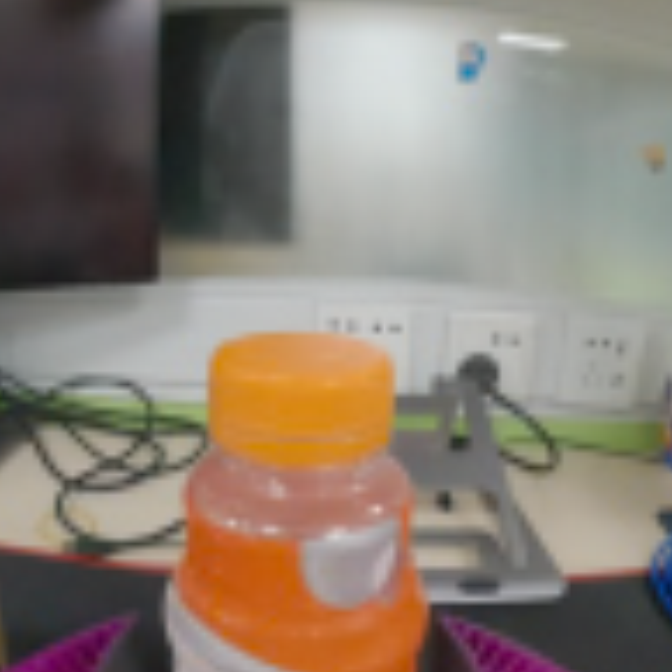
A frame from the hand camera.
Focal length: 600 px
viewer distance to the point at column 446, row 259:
0.56 m.
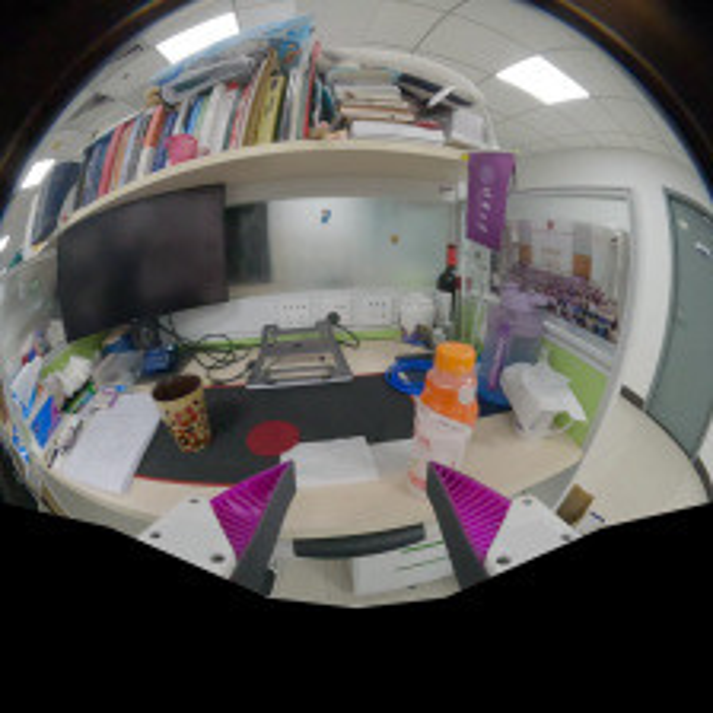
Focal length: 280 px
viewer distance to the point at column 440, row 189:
0.69 m.
